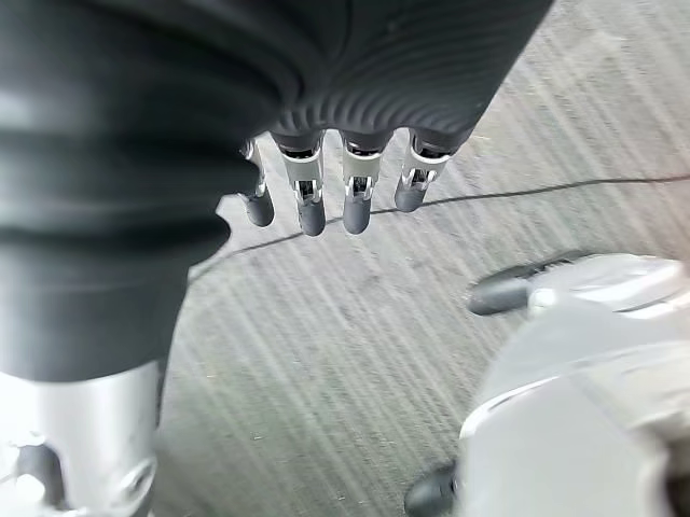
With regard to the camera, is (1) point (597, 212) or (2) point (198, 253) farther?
(1) point (597, 212)

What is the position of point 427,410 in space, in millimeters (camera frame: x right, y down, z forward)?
(196, 263, 667)

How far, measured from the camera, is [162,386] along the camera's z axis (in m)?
0.079

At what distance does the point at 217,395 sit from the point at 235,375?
74mm

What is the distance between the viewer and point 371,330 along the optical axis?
0.669 m

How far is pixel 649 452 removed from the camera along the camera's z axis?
0.632ft

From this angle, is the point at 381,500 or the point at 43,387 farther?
the point at 381,500

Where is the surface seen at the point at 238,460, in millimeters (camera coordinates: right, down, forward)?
(-206, 427, 795)

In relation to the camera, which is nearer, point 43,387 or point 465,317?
point 43,387

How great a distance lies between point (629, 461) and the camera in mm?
192

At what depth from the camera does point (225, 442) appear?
2.613 feet

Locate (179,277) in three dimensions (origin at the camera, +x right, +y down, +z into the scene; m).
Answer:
(-0.028, 0.000, 0.065)

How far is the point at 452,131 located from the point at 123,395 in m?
0.102

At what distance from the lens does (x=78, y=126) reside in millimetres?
42

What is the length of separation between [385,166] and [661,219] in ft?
1.445

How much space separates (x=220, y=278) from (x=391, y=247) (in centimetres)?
37.0

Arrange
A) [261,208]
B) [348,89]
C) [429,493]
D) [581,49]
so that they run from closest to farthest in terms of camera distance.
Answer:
[348,89], [261,208], [581,49], [429,493]

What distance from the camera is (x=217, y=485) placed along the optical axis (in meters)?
0.822

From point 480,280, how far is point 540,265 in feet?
0.314

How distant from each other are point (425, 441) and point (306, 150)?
695 mm

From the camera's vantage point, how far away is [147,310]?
6.2 centimetres

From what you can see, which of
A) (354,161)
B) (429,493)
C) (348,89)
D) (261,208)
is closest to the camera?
(348,89)

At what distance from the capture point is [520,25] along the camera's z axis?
6.2 cm
